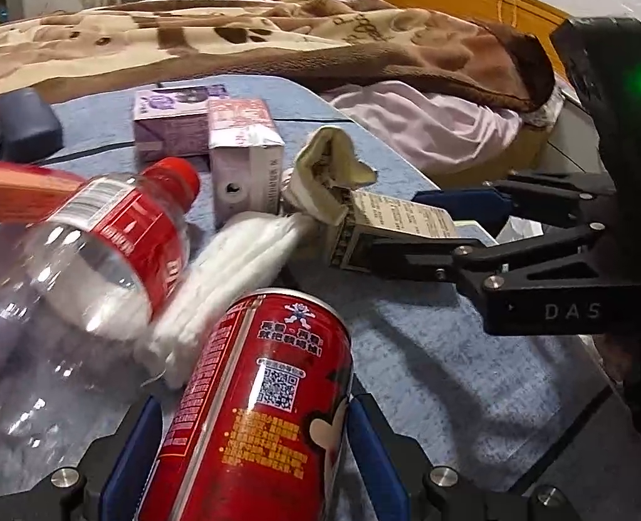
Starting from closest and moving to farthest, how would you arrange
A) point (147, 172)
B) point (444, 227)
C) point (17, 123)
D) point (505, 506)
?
point (505, 506)
point (147, 172)
point (444, 227)
point (17, 123)

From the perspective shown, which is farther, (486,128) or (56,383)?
(486,128)

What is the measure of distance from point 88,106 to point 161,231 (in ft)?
0.875

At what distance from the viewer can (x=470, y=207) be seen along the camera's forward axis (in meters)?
0.203

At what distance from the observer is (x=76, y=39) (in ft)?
2.274

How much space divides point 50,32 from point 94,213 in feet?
3.670

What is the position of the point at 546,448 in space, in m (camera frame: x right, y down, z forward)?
(0.112, 0.083, 0.145)

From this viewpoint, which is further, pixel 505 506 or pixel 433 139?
pixel 433 139

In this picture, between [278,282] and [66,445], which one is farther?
[278,282]

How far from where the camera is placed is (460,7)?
1302mm

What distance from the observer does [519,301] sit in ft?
0.366

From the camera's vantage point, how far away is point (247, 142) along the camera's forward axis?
177 mm

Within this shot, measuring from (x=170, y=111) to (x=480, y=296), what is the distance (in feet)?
0.720

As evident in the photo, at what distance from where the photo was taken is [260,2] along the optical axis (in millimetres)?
1206

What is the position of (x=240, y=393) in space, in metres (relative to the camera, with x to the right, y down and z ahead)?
(-0.019, 0.033, 0.090)

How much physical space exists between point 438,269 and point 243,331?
0.276ft

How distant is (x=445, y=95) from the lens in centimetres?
71.0

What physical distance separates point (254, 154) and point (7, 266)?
0.121 m

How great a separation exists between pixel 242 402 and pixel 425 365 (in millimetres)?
104

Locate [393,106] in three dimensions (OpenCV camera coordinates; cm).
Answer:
(13.3, -26.6, 62.4)

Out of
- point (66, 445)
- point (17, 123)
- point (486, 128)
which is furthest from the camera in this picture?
point (486, 128)

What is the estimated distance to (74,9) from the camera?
1.658m

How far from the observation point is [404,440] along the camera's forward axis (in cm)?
9.0
